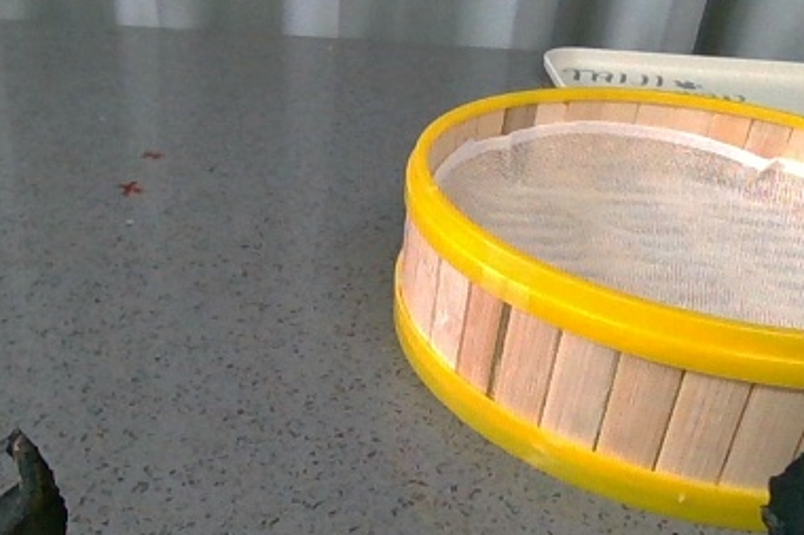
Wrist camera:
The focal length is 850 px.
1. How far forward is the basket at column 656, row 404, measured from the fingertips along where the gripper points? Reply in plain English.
The approach depth from the fingertips to the basket at column 656, row 404 is about 115 millimetres.
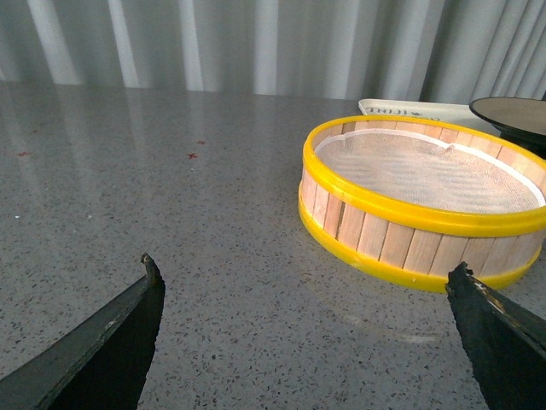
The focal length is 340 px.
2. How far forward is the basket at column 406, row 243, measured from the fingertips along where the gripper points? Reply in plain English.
The approach depth from the fingertips to the basket at column 406, row 243 is about 116 millimetres.
